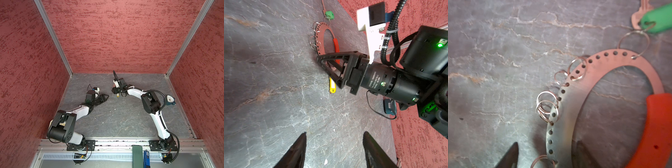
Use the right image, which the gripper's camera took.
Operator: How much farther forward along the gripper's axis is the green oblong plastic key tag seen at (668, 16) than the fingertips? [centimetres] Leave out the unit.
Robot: 5.3
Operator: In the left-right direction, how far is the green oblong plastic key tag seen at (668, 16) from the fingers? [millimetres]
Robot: right by 117
